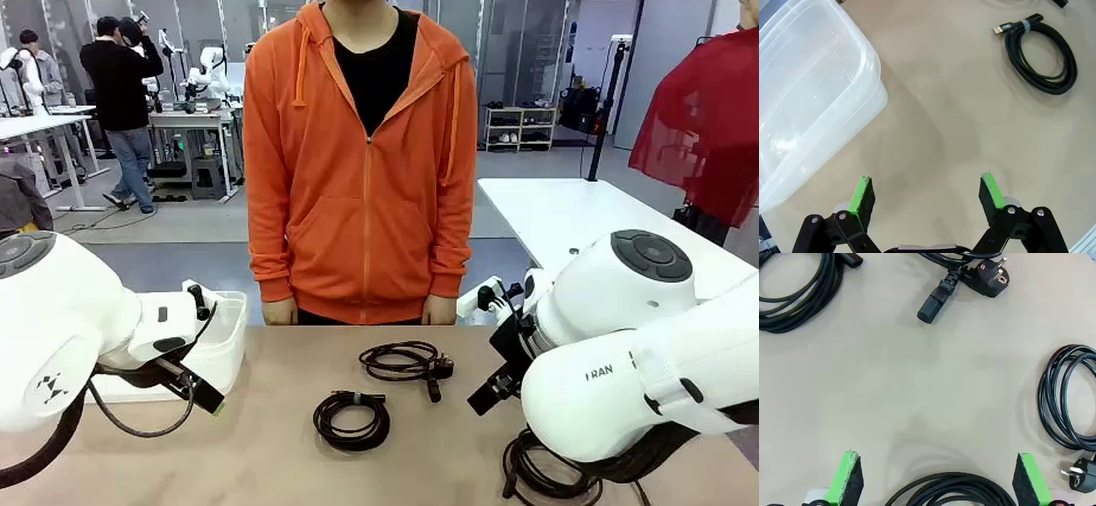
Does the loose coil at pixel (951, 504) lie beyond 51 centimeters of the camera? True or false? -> false
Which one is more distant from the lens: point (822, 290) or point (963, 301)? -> point (963, 301)
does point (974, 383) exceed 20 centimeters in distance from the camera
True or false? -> true
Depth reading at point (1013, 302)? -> 28.9 centimeters
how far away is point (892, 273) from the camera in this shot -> 27.1 centimeters
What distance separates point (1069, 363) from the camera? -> 29.0 centimeters
